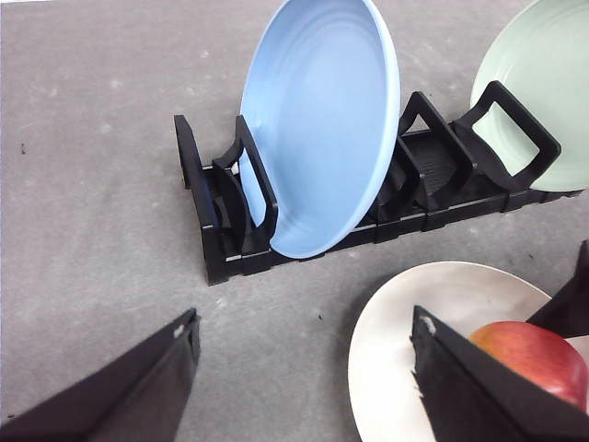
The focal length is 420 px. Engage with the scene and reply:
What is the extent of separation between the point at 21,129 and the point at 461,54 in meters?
0.559

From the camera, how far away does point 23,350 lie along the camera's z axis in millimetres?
300

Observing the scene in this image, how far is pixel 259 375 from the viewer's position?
310 millimetres

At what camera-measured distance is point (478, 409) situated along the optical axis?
0.279ft

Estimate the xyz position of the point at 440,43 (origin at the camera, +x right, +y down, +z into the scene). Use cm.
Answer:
(19.5, -25.7, 61.2)

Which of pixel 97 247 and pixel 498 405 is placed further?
pixel 97 247

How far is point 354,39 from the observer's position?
0.294 m

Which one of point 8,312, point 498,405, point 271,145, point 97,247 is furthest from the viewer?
point 271,145

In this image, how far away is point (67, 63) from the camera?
1.635 ft

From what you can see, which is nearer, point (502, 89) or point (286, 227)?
point (286, 227)

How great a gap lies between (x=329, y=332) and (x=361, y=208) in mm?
119

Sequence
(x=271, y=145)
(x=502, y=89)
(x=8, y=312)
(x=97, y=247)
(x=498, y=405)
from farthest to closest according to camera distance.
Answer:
(x=502, y=89) → (x=271, y=145) → (x=97, y=247) → (x=8, y=312) → (x=498, y=405)

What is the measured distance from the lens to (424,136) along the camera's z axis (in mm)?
448

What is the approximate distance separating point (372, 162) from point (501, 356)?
0.139 metres

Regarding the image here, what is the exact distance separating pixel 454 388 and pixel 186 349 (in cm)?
6.6

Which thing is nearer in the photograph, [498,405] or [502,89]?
[498,405]

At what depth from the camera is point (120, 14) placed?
576 mm

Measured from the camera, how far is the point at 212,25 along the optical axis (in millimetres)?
586

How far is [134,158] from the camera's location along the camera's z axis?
422 mm

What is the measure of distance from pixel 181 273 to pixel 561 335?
0.925ft

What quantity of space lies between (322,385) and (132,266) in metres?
0.182

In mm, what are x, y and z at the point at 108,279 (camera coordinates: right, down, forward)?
(-161, 48, 341)

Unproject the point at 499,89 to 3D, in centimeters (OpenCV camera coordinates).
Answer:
(19.7, -13.3, 42.9)
